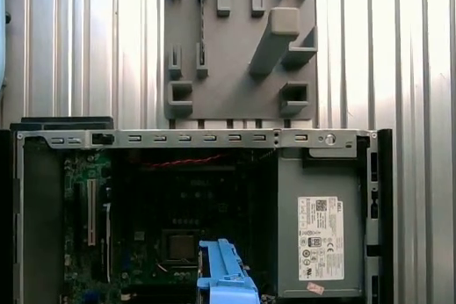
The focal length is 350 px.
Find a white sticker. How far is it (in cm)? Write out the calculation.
Location: (319, 230)
Endpoints: (321, 197), (321, 280)
Apparent size = 280 - 197 = 83 px
Actual size ≈ 7.7 cm
Depth = focal length · actual size / apparent size = 350 · 7.7 / 83 = 32.5 cm
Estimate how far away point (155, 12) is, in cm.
47.9
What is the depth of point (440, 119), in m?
0.484
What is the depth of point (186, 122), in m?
0.477
